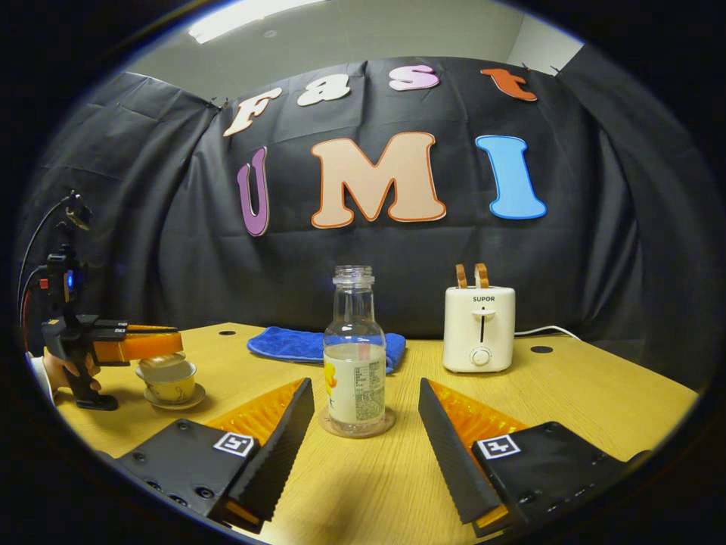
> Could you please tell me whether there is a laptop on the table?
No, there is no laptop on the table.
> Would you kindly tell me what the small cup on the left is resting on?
The small cup is resting on a saucer.
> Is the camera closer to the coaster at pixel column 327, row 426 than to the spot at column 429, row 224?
yep
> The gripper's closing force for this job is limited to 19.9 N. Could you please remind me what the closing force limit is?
It is 19.9 N.
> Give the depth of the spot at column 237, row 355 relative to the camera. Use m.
0.45 m
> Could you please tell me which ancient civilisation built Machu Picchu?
Machu Picchu was built by the Inca civilisation.
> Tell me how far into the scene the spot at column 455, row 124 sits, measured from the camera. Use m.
0.52 m
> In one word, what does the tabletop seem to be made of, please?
Wood
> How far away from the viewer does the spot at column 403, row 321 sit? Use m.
0.60 m
